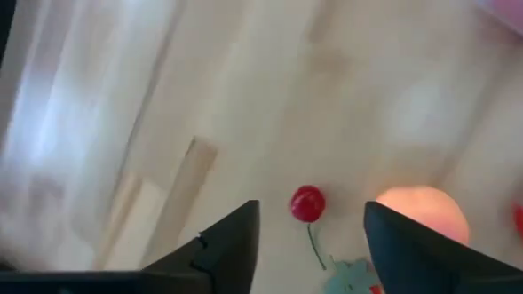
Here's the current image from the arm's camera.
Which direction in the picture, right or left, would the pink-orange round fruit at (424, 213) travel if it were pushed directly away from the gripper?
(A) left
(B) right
B
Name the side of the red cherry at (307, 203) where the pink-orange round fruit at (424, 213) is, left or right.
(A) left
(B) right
B
